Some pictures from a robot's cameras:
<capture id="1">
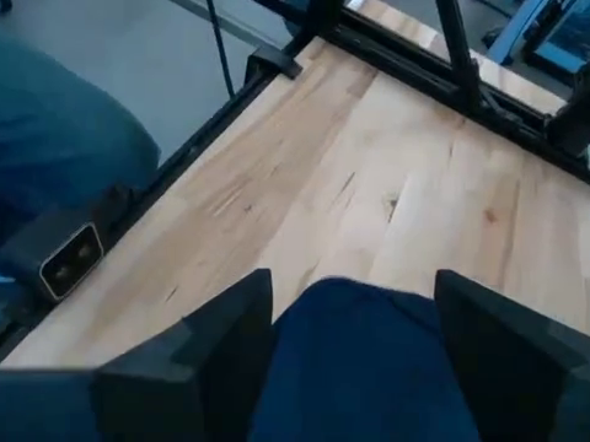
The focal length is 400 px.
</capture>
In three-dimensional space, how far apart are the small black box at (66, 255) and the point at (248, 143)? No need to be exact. They're about 20 cm apart.
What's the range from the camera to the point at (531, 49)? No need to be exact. Maybe 215 cm.
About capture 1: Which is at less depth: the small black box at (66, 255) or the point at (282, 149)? Should be the small black box at (66, 255).
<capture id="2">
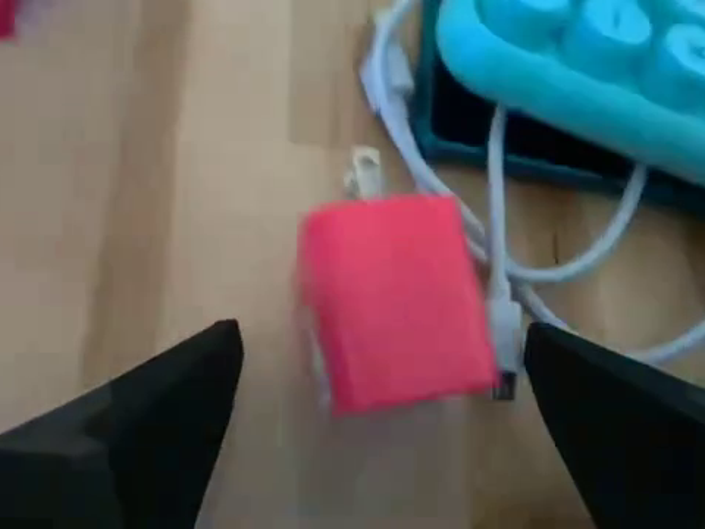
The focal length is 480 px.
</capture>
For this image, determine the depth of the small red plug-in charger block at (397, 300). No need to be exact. About 10 cm from the camera.
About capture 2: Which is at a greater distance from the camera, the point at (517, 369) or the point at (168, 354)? My answer is the point at (517, 369).
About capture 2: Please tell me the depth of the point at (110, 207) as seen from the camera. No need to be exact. Close to 12 cm.
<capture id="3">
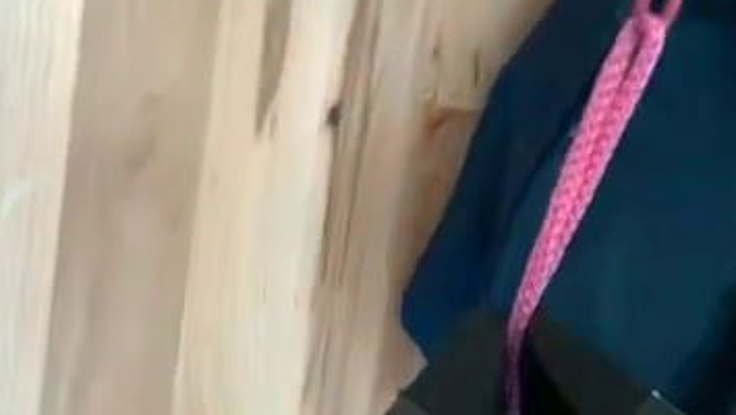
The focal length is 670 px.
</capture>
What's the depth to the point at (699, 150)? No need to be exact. 37 cm.
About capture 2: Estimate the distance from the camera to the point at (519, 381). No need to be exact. Looks like 13 cm.
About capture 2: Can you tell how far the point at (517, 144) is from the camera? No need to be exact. Its depth is about 14 cm.
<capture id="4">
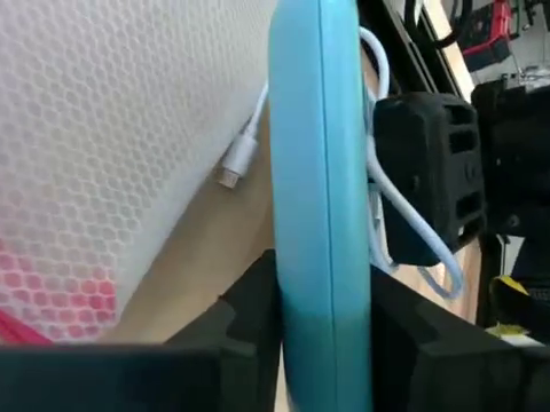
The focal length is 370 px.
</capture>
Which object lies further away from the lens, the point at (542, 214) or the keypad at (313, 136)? It's the point at (542, 214).
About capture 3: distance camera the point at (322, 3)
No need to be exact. The depth is 27 cm.
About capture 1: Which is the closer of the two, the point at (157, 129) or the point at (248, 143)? The point at (248, 143), by the look of it.
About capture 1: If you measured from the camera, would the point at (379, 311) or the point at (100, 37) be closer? The closer one is the point at (379, 311).
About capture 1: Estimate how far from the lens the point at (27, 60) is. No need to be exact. The depth is 50 cm.
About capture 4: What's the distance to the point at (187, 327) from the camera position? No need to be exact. It's 6 cm away.
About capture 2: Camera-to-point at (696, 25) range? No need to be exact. Around 12 cm.
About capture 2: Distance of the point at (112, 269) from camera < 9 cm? No
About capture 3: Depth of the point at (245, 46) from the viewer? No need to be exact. 26 cm or so.
